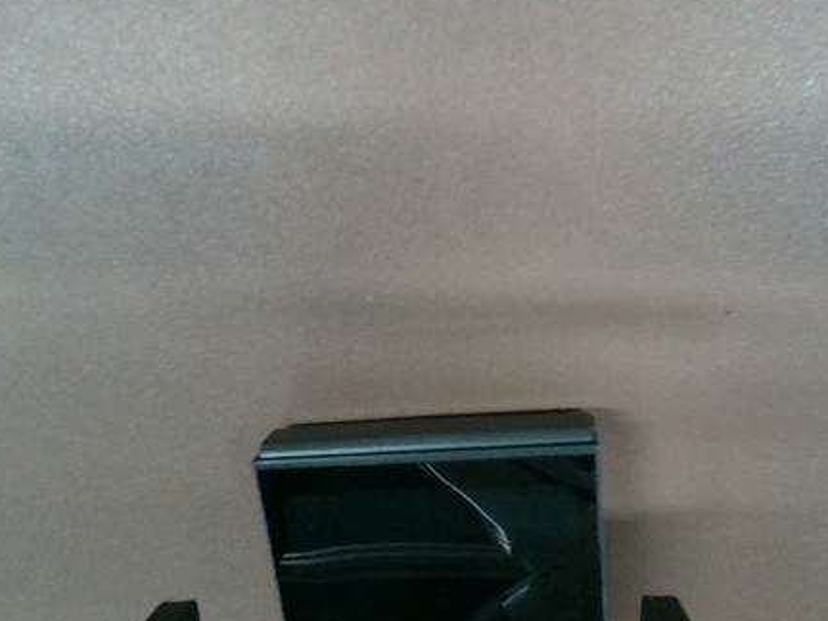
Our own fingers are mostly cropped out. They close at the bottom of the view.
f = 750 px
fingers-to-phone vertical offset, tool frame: Up 0.8 in
